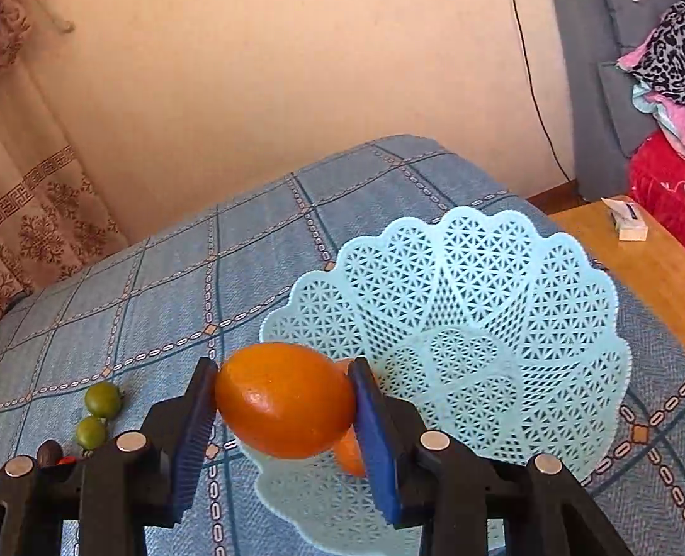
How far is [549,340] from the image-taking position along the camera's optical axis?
0.678 ft

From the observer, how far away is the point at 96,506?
0.168 feet

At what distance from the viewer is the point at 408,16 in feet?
3.17

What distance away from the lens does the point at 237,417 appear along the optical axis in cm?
10.5

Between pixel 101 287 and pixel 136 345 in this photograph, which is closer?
pixel 136 345

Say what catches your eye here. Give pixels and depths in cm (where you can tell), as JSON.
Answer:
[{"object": "wooden table", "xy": [662, 274]}, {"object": "pale blue lattice basket", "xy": [503, 300], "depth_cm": 24.3}]

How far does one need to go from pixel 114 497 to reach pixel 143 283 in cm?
45.2

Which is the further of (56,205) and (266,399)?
(56,205)

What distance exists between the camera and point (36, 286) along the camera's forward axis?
2.233 feet

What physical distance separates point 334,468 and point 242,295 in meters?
0.21

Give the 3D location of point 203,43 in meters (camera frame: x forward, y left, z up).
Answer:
(0.898, 0.369, 0.668)

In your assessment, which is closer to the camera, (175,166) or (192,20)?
(192,20)

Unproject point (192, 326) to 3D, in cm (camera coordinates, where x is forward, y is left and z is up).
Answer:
(35.7, 14.5, -4.8)

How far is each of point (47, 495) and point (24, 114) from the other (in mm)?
1232

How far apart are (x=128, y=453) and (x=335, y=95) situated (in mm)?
1166

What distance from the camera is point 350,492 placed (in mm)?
186

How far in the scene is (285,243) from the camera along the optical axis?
416 mm

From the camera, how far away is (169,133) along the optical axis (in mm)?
1023
